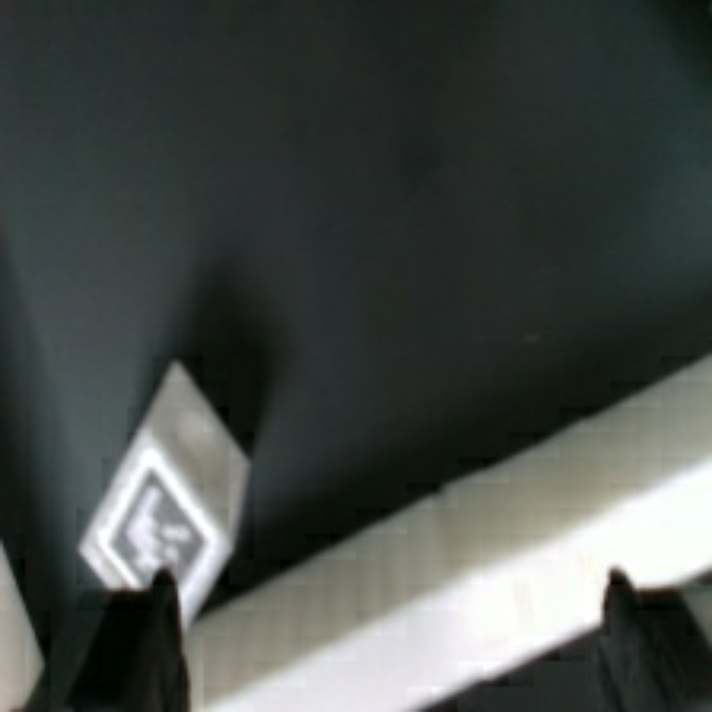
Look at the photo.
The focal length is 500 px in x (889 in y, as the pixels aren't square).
Operator: How far are the pale strip at [510, 510] and the point at [637, 205] from each other?
Robot: They're about 6.8cm apart.
Operator: How far are the point at [357, 249] and the point at [81, 421] from each other?
Robot: They're about 9.9cm apart.
Operator: How far are the point at [7, 166] and the point at [580, 462] from each other?
Robot: They're about 18.6cm apart.
Operator: How far are the point at [198, 195] and the point at [608, 294] from each other?
Robot: They're about 13.3cm apart.
Operator: How far off is the pale strip at [510, 510] from whoever took this picture?
Robot: 15.9cm, roughly.
